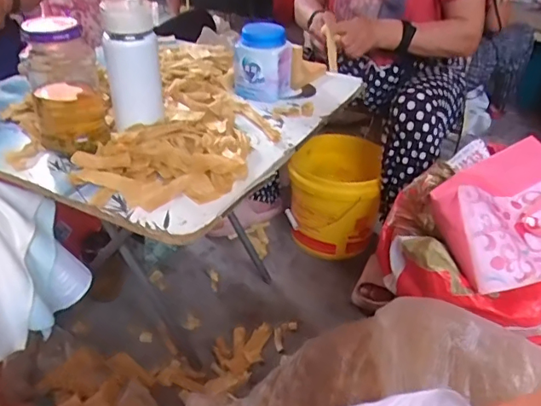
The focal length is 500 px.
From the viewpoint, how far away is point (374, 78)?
121.5cm

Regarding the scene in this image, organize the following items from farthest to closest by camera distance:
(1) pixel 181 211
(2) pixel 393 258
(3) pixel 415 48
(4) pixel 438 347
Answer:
(3) pixel 415 48
(2) pixel 393 258
(4) pixel 438 347
(1) pixel 181 211

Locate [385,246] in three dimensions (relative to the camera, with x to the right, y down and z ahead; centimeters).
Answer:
(21.7, 8.3, 94.6)

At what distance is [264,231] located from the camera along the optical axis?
4.526 ft

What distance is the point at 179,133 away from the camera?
700 millimetres

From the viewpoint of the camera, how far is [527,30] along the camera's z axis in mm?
1435

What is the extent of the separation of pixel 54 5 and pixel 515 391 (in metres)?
1.569

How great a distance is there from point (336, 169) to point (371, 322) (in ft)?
1.994

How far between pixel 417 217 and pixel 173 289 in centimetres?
56.8

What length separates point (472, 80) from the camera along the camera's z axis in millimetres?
1550

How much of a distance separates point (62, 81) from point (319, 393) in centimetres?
60.7

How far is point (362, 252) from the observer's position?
4.147 ft

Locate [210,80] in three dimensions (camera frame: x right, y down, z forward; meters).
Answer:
(-0.110, -0.222, 0.912)

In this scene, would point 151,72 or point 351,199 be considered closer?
point 151,72

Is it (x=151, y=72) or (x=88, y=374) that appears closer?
(x=151, y=72)

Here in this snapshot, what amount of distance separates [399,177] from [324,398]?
502 millimetres

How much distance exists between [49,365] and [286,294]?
0.519 m

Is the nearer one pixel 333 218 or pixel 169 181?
pixel 169 181

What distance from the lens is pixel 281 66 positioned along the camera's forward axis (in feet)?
2.847

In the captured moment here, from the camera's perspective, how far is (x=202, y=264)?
1.226 metres

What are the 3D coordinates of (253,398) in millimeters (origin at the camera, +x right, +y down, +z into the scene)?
(-31, 355, 911)

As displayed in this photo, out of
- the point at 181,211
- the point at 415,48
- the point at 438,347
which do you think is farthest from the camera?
the point at 415,48

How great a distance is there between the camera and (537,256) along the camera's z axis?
790 millimetres
